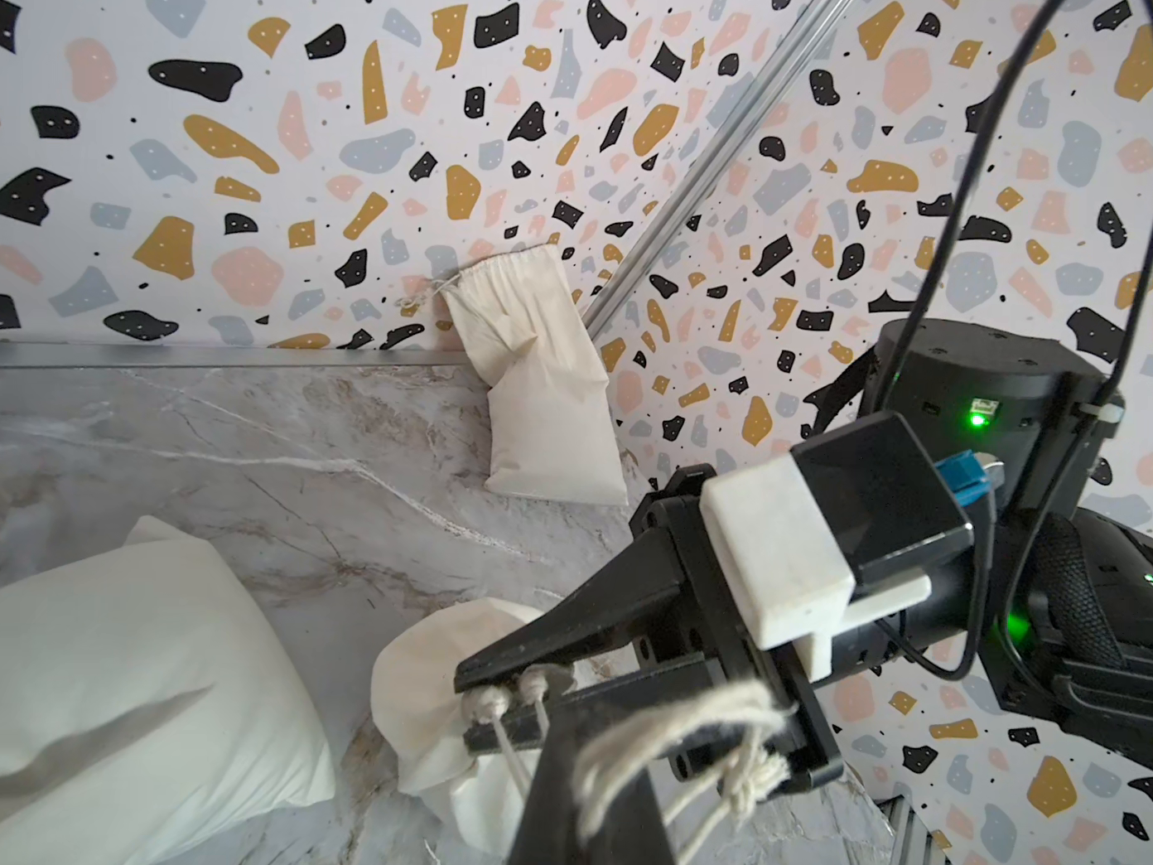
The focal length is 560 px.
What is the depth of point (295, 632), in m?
0.380
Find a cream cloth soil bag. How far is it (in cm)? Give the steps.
Position in the image: (529, 347)
Opposite edges: (505, 255), (563, 501)
Size in the image = sqrt((563 - 505)^2 + (501 - 255)^2) = 253 px
True size: about 27.6 cm
Depth = focal length * true size / size in the image = 560 * 27.6 / 253 = 61.1 cm
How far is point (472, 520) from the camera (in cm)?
54.3
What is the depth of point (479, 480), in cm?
58.4
